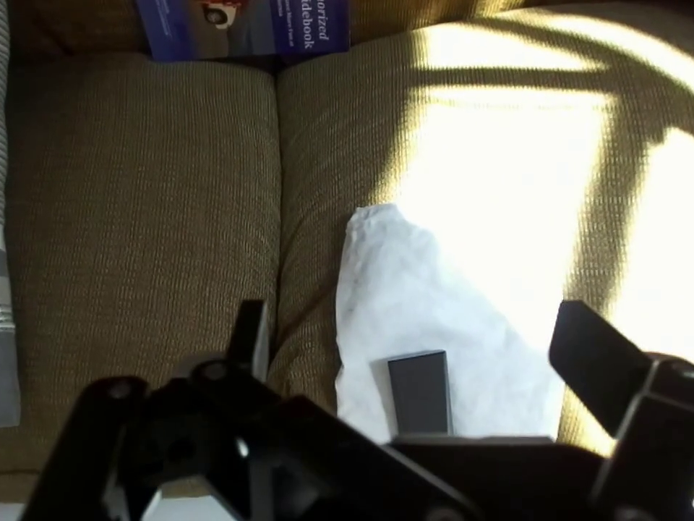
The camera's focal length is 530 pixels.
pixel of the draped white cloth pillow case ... [396, 296]
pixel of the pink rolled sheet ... not in frame
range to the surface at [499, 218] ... 46.0cm
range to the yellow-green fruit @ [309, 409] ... no yellow-green fruit in view
